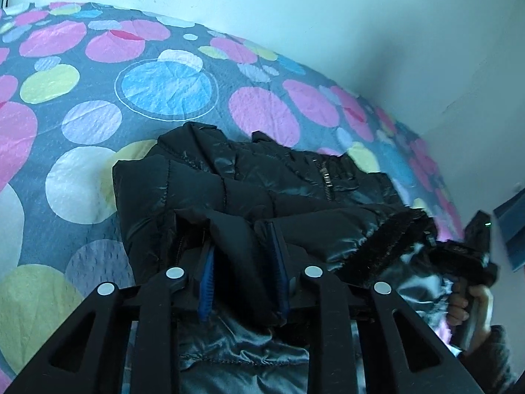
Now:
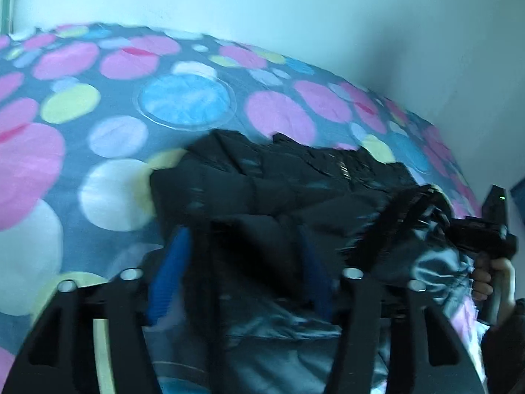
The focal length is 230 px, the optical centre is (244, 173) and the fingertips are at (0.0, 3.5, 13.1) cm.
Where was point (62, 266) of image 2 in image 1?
[21, 256]
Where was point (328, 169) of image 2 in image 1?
[308, 175]
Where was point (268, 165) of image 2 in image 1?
[244, 165]
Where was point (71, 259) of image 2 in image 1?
[30, 250]
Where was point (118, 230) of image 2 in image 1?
[79, 222]
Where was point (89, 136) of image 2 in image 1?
[62, 119]
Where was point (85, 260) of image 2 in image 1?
[44, 252]
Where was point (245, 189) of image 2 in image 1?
[216, 191]
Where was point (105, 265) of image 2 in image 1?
[63, 259]
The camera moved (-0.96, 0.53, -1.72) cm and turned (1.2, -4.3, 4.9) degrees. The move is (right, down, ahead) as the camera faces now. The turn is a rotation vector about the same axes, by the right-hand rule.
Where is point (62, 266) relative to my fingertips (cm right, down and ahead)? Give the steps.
Same point in image 1: (21, 256)
Lens distortion: too large to triangulate
Depth ≈ 13.6 cm
Right of the camera ≈ -15.4 cm
Down from the camera ≈ 7.9 cm
From the fingertips = (right, down, depth) - fingertips = (-15.4, 7.9, 13.6) - (0.0, 3.5, 13.1) = (-15.4, 4.4, 0.5) cm
Would the fingertips close on that exact spot? no
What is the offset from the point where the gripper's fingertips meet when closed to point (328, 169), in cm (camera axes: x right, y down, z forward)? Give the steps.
Same point in image 1: (308, 175)
Lens distortion: small
With the camera's turn undone = (308, 175) rotated by (-1.2, 4.3, -4.9) degrees = (327, 174)
Shift in y = 174 - 169 = 5 px, too small to triangulate
Depth ≈ 30.2 cm
Right of the camera ≈ 11.5 cm
Down from the camera ≈ -0.4 cm
From the fingertips = (right, down, depth) - fingertips = (11.5, -0.4, 30.2) - (0.0, 3.5, 13.1) = (11.5, -3.9, 17.1) cm
Would the fingertips close on that exact spot? no
